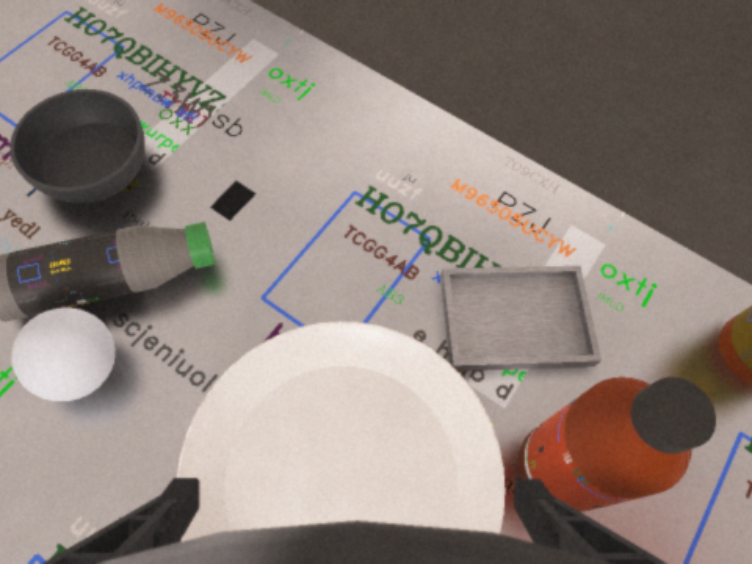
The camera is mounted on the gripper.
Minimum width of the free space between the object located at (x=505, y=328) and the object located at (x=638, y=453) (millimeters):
36
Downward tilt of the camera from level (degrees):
64
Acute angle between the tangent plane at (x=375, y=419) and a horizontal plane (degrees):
0
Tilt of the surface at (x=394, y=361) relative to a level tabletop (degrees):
34
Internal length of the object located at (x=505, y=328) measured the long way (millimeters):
91
